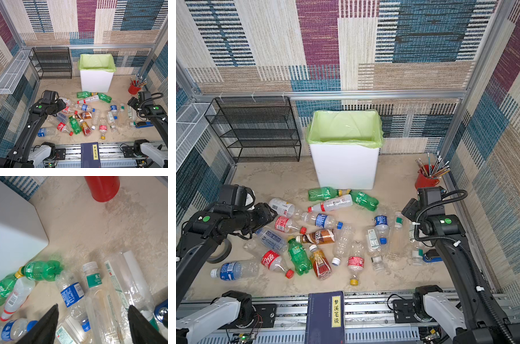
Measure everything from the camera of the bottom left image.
Operator: Advance the TCP 56 mm along its approach direction: would it remain short of the green label located at (94, 280)?
Robot: yes
Operator: Determine the left-right offset of the green label located at (94, 280) from the fingertips. Roughly is fine.
Robot: 5 mm right
